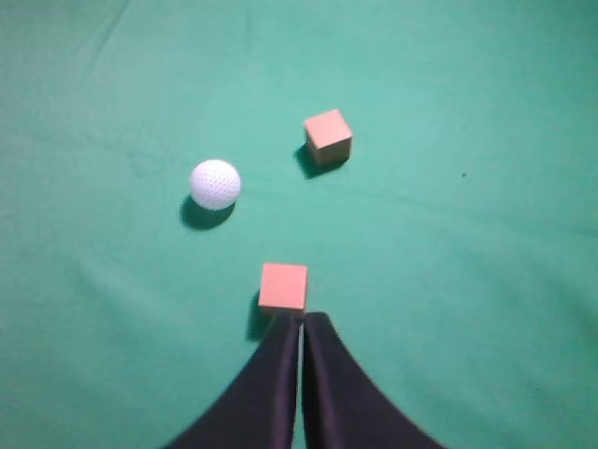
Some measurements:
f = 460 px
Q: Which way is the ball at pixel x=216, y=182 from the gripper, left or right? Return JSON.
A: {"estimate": "left"}
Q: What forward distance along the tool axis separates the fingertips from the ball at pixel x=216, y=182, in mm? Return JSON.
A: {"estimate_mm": 223}
